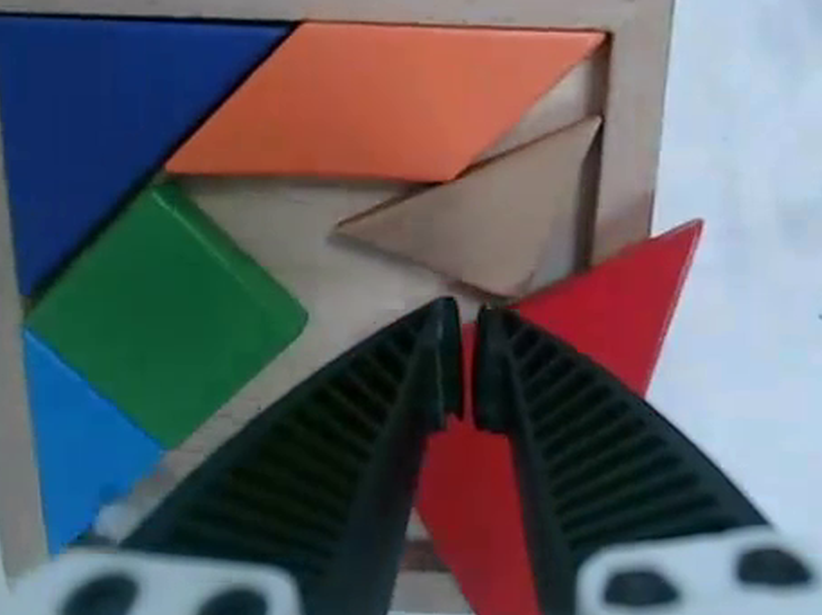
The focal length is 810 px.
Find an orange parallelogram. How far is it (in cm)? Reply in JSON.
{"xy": [382, 101], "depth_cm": 14.2}
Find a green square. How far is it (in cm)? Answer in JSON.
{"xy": [168, 308], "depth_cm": 14.9}
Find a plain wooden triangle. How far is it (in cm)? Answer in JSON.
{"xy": [491, 218], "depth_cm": 14.9}
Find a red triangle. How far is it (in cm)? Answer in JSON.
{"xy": [610, 308], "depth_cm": 14.5}
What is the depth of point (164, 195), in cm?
14.5
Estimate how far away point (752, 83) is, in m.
0.15
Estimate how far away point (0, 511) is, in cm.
17.0
